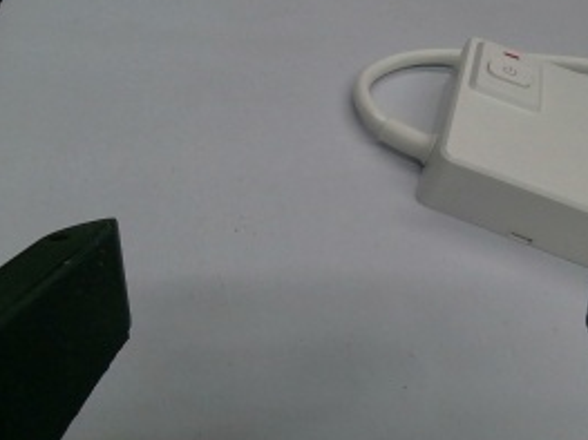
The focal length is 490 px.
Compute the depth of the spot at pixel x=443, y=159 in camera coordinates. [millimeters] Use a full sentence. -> The range from the camera to the spot at pixel x=443, y=159 is 164 mm.
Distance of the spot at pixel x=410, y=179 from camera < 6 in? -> no
